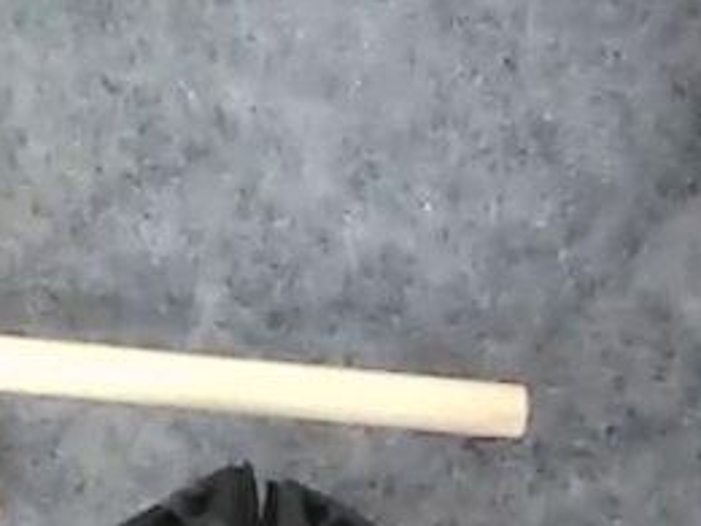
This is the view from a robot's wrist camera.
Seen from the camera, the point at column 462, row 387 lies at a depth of 123 millimeters.
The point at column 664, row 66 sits 161 millimeters from the camera.
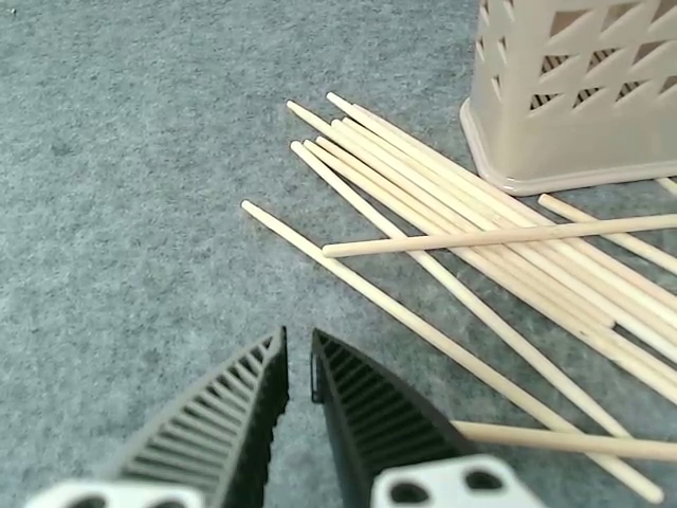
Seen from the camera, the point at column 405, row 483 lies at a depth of 74 millimeters.
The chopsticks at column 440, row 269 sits 192 millimeters from the camera.
